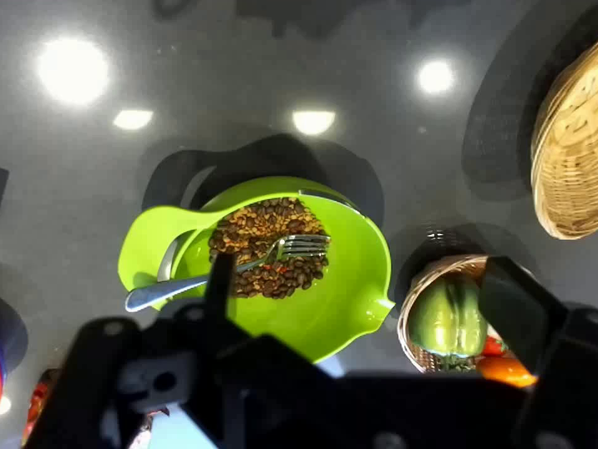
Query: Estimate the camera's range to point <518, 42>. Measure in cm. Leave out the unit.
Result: 41.9
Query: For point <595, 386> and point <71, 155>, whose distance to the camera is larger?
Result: point <71, 155>
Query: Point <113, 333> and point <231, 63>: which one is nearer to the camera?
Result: point <113, 333>
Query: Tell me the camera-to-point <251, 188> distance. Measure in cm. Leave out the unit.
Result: 36.0
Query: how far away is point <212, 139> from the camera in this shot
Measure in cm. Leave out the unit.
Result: 39.4
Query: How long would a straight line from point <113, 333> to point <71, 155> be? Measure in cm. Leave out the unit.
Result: 31.8
